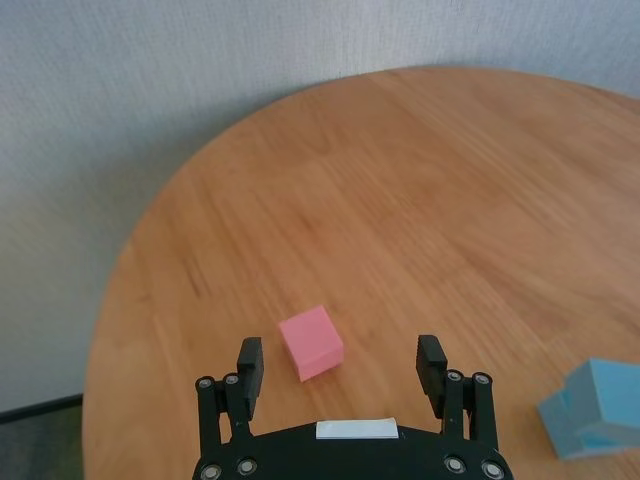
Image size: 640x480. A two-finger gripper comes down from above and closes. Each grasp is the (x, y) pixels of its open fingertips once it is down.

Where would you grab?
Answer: [[274, 366], [347, 332]]

